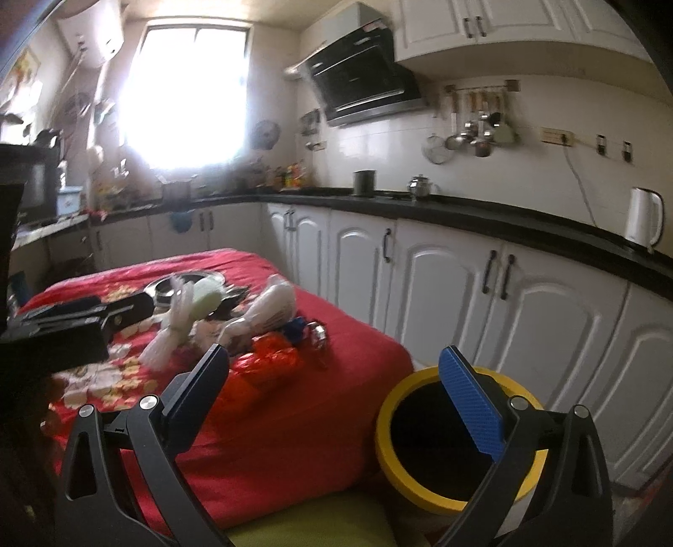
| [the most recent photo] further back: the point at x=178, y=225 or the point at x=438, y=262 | the point at x=178, y=225 |
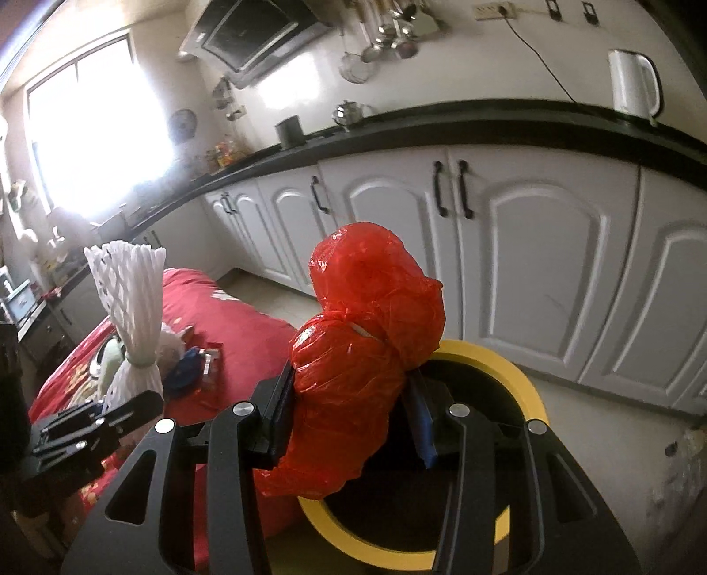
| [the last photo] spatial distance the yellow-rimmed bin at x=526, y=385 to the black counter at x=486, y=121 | 42 centimetres |
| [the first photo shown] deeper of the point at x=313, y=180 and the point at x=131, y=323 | the point at x=313, y=180 |
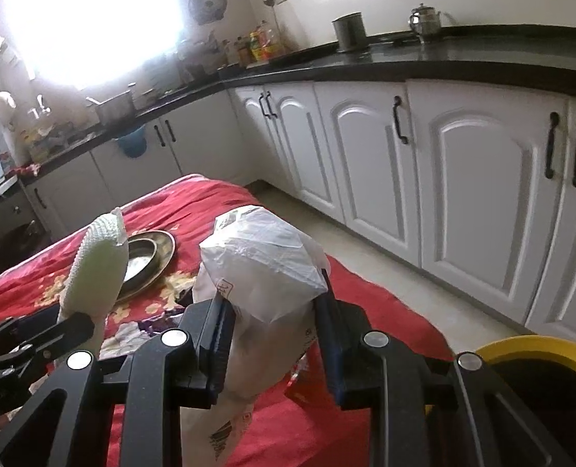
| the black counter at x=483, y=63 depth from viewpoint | 44 centimetres |
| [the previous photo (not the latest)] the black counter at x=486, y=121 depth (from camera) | 37 centimetres |
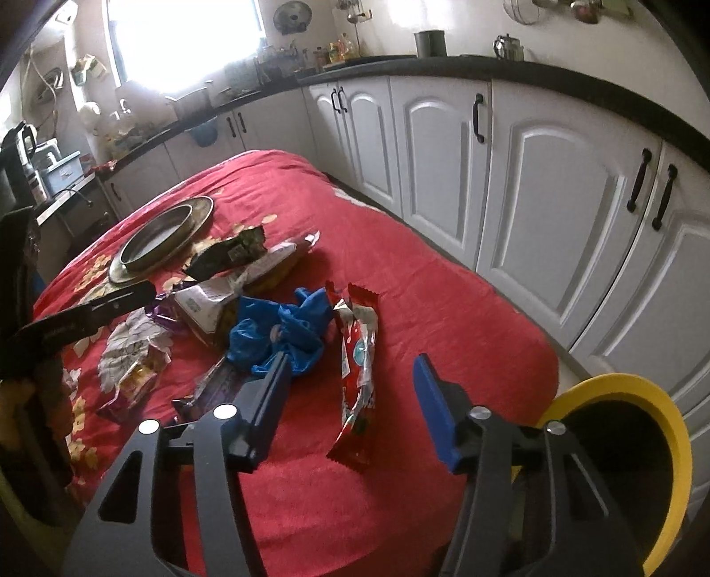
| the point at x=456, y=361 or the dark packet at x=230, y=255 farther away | the dark packet at x=230, y=255 |
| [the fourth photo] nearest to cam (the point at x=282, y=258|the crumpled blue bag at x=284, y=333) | the crumpled blue bag at x=284, y=333 |
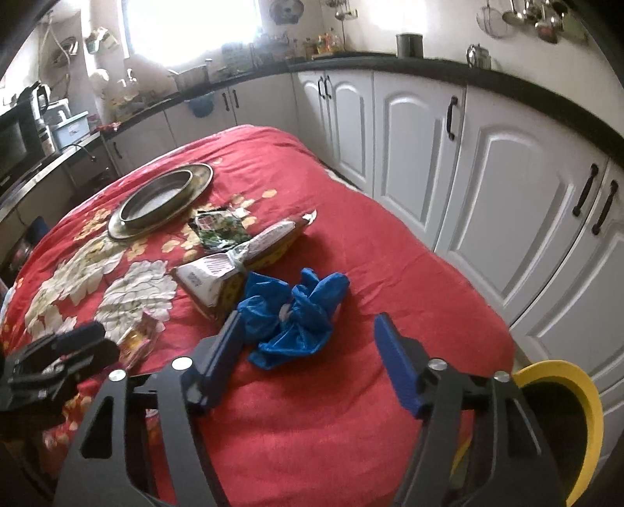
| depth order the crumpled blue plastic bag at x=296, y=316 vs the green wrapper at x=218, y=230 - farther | the green wrapper |
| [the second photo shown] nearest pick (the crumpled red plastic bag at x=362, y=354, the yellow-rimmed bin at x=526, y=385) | the crumpled red plastic bag |
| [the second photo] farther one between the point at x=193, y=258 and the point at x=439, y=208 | the point at x=193, y=258 |
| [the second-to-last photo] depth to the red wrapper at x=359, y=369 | 13 centimetres |
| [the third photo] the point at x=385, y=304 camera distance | 34 centimetres |
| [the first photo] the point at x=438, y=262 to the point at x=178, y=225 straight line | 154 centimetres |
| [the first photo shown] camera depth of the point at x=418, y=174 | 138 centimetres |
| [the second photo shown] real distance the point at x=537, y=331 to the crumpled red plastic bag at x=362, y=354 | 67 centimetres |
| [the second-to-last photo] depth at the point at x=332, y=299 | 17 centimetres |
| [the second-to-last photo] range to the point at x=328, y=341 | 17 centimetres |
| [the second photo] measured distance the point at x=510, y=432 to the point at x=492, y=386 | 26 centimetres |
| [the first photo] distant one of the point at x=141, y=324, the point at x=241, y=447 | the point at x=141, y=324 |
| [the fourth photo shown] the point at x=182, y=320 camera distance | 20 centimetres |
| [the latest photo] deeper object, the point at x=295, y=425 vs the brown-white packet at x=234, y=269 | the brown-white packet at x=234, y=269 |
